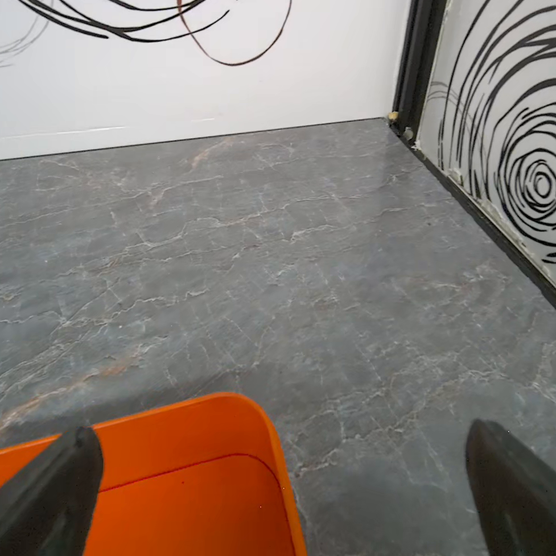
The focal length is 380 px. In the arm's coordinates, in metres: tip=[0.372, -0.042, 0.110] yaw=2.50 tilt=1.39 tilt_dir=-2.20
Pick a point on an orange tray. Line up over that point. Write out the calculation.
Orange tray: at (197, 497)
Where the gripper would land: below the picture
Error right in the picture: about -0.039 m
Error up in the picture: about 0.023 m
Picture right, in the arm's axes = (cos(yaw), sin(yaw)) = (cos(2.50), sin(2.50)) = (-0.801, 0.598)
Picture up, in the arm's axes = (-sin(yaw), cos(yaw)) = (-0.598, -0.801)
Move = error right * picture right + error up * picture up = -0.039 * (-0.801, 0.598) + 0.023 * (-0.598, -0.801) = (0.017, -0.042) m
New position = tip + move = (0.372, -0.042) + (0.017, -0.042) = (0.389, -0.084) m
Distance to move = sqrt(0.017^2 + (-0.042)^2) = 0.045 m
Already lined up (within 0.02 m)? 0.045 >= 0.02, so no
